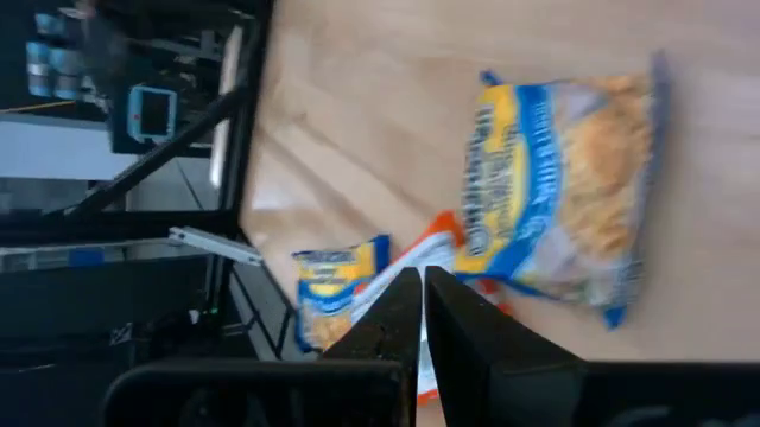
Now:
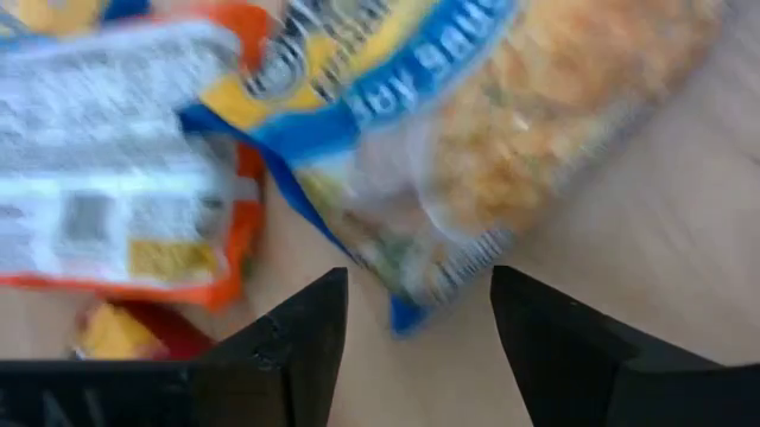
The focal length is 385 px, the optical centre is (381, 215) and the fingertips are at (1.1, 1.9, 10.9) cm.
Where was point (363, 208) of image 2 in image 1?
[557, 277]
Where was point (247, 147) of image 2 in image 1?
[485, 280]
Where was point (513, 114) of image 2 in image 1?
[592, 202]
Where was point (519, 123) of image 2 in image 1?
[597, 205]
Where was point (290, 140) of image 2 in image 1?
[505, 265]
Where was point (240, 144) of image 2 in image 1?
[481, 280]
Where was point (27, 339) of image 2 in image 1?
out of view
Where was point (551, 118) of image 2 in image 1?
[610, 194]
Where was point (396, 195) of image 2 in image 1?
[566, 263]
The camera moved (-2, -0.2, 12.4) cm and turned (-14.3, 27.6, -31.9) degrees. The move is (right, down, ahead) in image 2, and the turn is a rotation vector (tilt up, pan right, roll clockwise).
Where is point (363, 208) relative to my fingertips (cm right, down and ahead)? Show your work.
Match in image 1: (557, 277)
Lens distortion: small
Without the rotation = (557, 277) rotated by (14.3, -27.6, 31.9) degrees = (339, 209)
Parallax in x = 339 − 363 = -24 px
Pixels from centre = 339 − 381 = -42 px
Depth = (focal length × move right − pixels from centre × move ahead) / parallax = (385 × (-2) − (-42) × 12.4) / (-24) = (-770 − (-520.8)) / (-24) = -249.2 / (-24) = 10.4 cm
Right of the camera = (x − centre x) × depth / focal length = (363 − 381) × 10.4 / 385 = -0.5 cm
Down from the camera = (y − centre y) × depth / focal length = (208 − 215) × 10.4 / 385 = -0.2 cm
Offset = (right, down, depth) − fingertips = (-0.5, -0.2, 10.4) − (1.1, 1.9, 10.9) = (-1.6, -2.1, -0.5) cm
Between the fingers? no
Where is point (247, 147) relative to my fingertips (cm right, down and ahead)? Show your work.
Match in image 1: (485, 280)
Lens distortion: small
Without the rotation = (485, 280) rotated by (14.3, -27.6, 31.9) degrees = (281, 179)
Parallax in x = 281 − 247 = 34 px
Pixels from centre = 281 − 381 = -100 px
Depth = (focal length × move right − pixels from centre × move ahead) / parallax = (385 × (-2) − (-100) × 12.4) / 34 = (-770 − (-1240)) / 34 = 470 / 34 = 13.8 cm
Right of the camera = (x − centre x) × depth / focal length = (247 − 381) × 13.8 / 385 = -4.8 cm
Down from the camera = (y − centre y) × depth / focal length = (147 − 215) × 13.8 / 385 = -2.4 cm
Offset = (right, down, depth) − fingertips = (-4.8, -2.4, 13.8) − (1.1, 1.9, 10.9) = (-5.9, -4.3, 2.9) cm
Between the fingers? no
